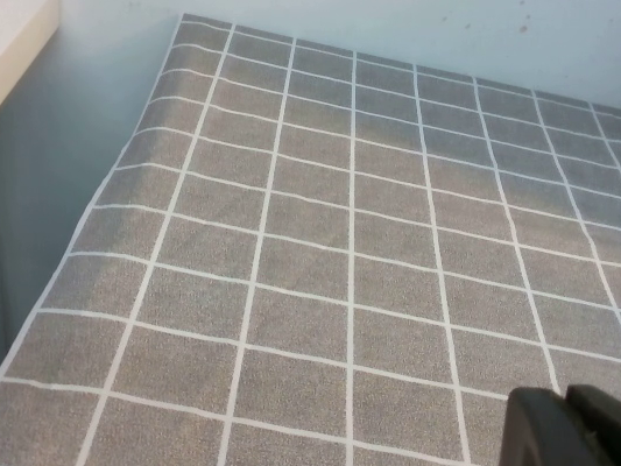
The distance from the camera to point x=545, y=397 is 0.105 meters.
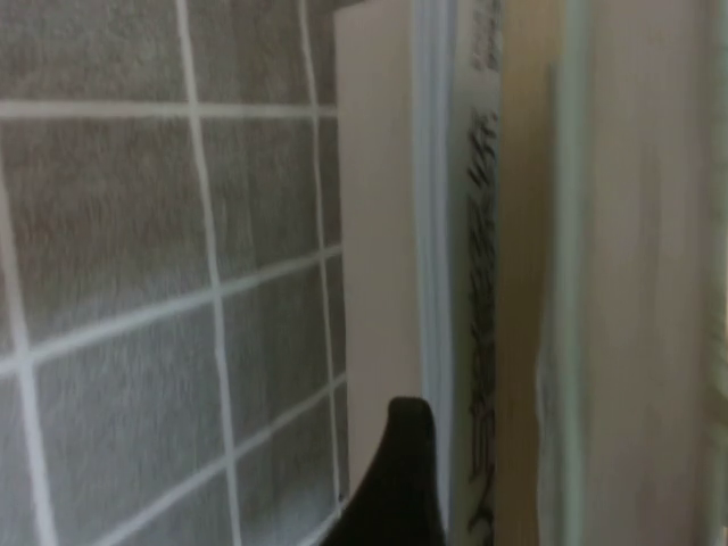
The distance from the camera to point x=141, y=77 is 0.147 meters.
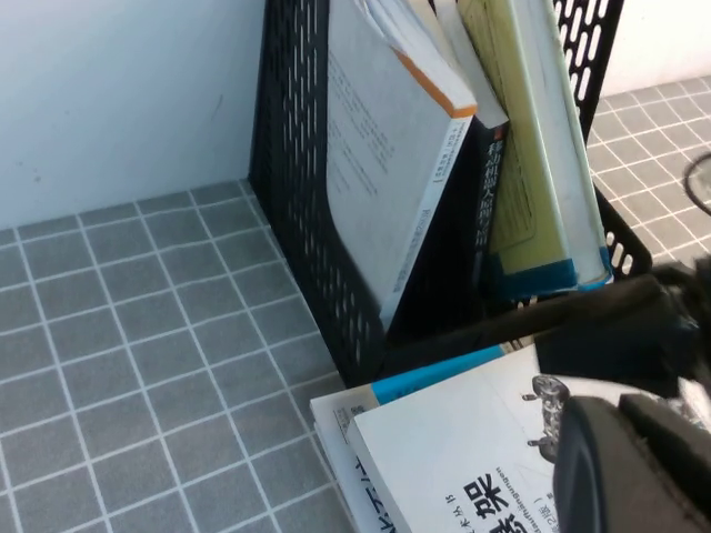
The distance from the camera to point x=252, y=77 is 0.576 meters.
